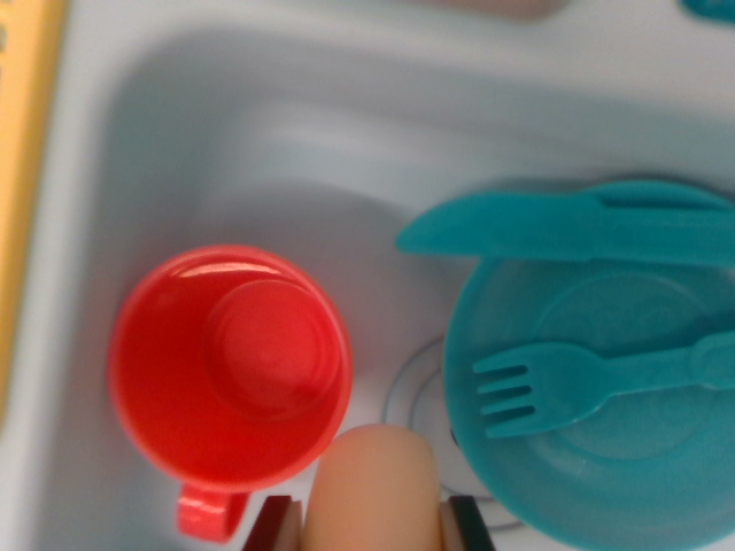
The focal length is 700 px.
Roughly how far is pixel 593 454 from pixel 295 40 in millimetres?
132

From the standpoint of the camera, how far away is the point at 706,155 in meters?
0.166

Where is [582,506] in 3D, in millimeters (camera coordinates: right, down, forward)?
(57, 61, 191)

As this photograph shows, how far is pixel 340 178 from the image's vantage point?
203 millimetres

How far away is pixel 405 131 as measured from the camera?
0.642 feet

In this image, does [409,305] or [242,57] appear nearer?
[242,57]

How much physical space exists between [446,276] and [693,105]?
0.083m

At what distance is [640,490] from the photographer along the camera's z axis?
191 millimetres

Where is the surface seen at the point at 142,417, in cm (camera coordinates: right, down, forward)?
(-5.6, 3.3, 17.3)

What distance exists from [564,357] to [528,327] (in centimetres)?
1.2

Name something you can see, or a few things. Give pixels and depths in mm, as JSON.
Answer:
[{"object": "detergent", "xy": [377, 488], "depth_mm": 144}, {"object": "pale grey sink", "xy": [230, 126], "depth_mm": 190}, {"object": "teal knife", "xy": [563, 224], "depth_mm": 184}, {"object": "teal fork", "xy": [575, 385], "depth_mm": 191}, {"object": "red cup", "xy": [230, 367], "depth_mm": 206}, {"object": "teal plate", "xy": [614, 459], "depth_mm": 193}]

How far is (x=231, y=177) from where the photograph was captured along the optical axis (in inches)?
7.85

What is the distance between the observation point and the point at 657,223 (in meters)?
0.183

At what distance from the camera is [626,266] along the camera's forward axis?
0.626 ft

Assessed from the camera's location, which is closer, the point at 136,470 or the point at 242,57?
the point at 242,57

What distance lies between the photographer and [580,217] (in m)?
0.184

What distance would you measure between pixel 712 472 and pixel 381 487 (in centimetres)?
9.8

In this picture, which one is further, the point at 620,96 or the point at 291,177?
the point at 291,177
